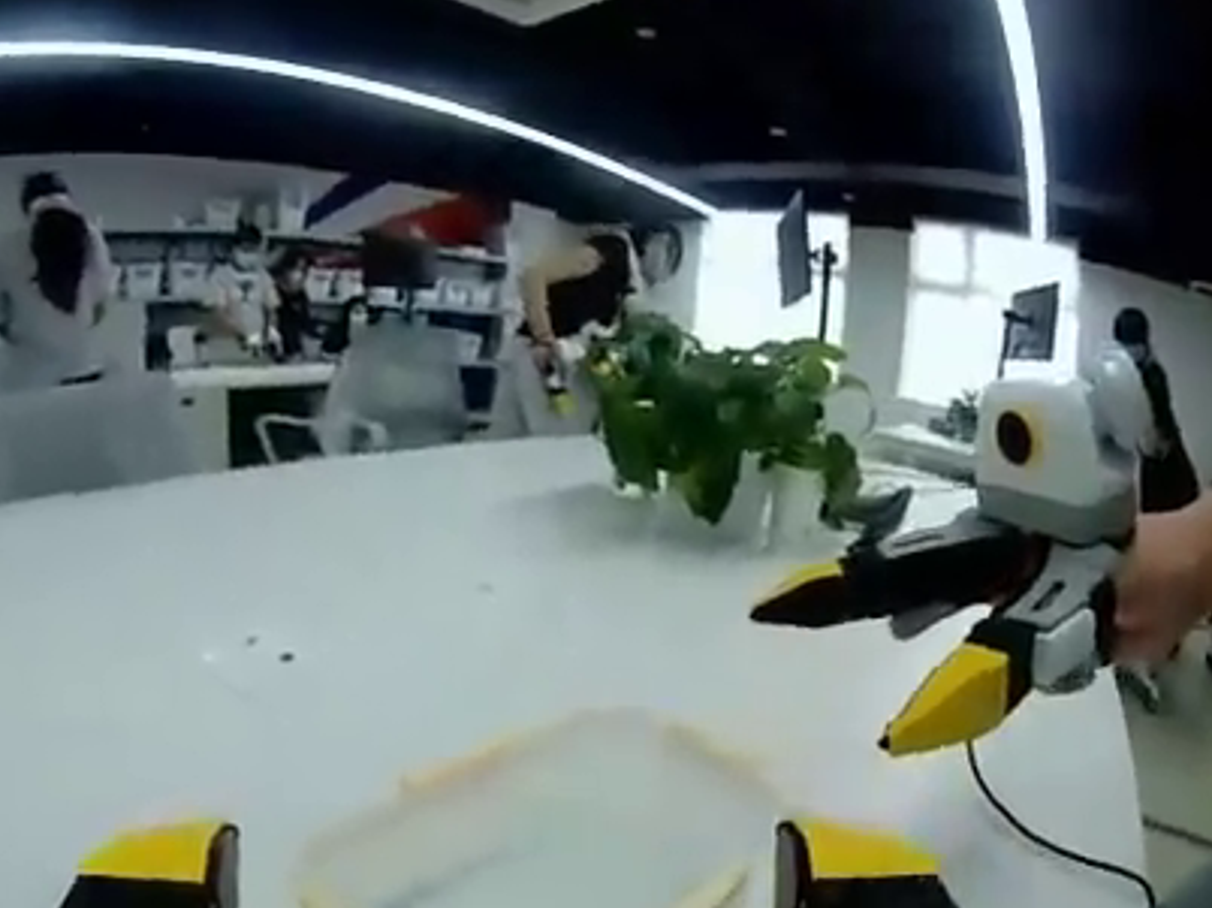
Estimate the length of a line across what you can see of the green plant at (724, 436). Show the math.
Real size ≈ 20.3 cm
Endpoints: (722, 514), (727, 351)
Size in the image = √((727 − 722)² + (514 − 351)²) = 163 px
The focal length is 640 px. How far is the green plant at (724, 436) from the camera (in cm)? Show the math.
Distance = focal length × real size ÷ size in the image = 640 × 20.3 ÷ 163 = 79.7 cm
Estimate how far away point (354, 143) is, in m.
4.412
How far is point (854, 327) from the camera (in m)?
4.959
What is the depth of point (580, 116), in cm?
382.2
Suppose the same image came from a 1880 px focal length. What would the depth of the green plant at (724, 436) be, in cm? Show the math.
Distance = focal length × real size ÷ size in the image = 1880 × 20.3 ÷ 163 = 234.1 cm
